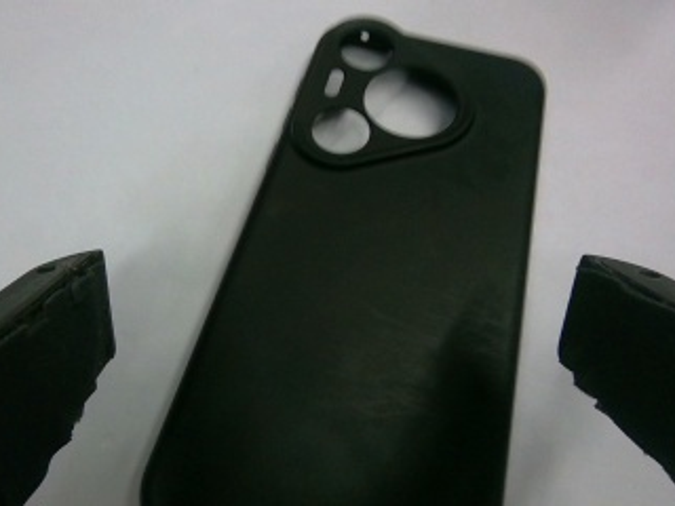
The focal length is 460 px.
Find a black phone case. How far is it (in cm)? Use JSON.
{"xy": [340, 405], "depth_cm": 10.4}
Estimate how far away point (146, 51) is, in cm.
16.4
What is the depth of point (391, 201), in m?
0.127
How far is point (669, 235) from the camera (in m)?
0.135
